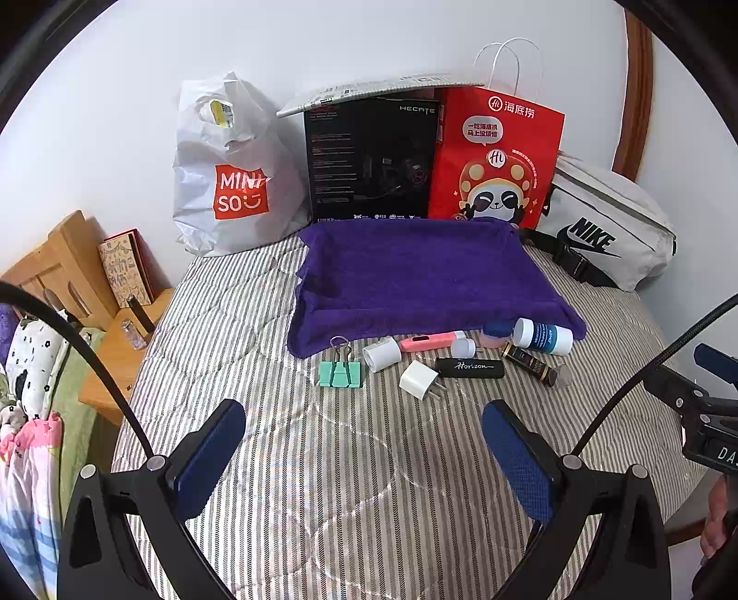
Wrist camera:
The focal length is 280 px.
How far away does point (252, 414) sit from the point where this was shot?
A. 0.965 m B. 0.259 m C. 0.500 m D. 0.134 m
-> B
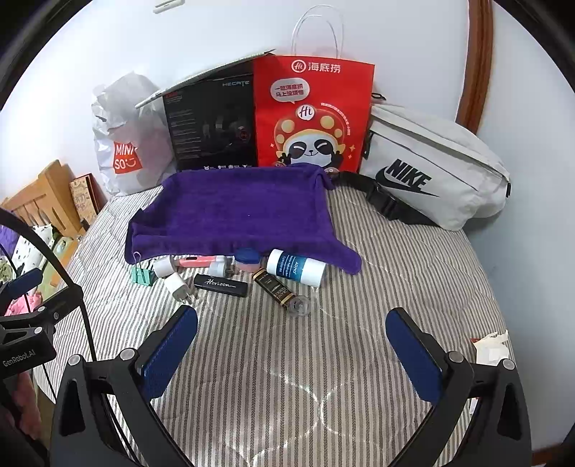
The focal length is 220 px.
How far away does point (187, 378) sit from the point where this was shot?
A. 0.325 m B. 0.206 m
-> B
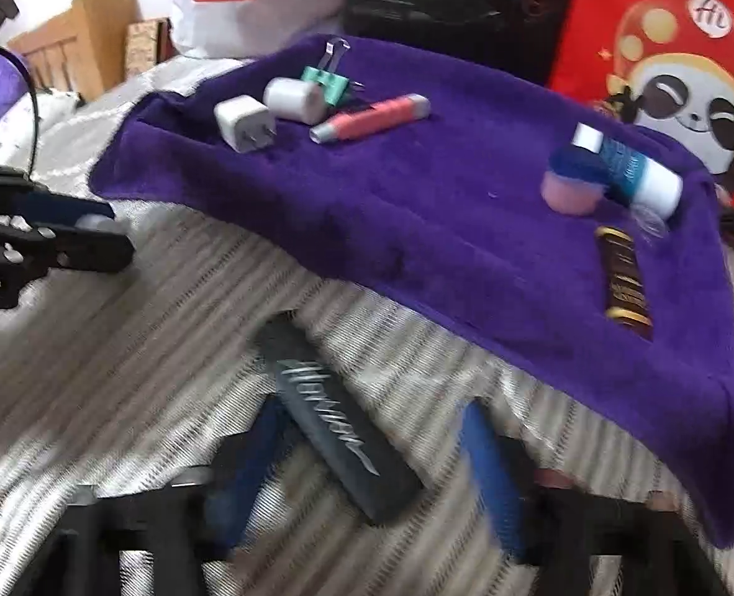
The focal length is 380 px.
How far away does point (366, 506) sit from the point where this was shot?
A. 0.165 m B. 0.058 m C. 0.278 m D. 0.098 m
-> D
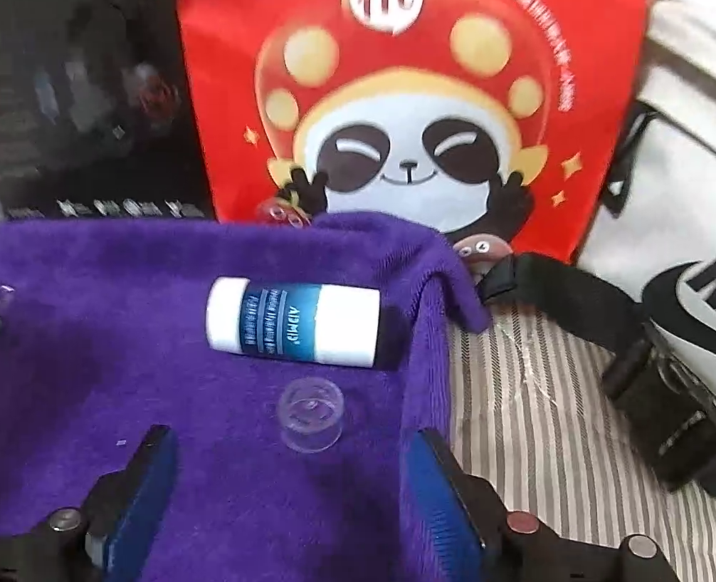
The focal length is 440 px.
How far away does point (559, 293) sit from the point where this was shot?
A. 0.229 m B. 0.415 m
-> A
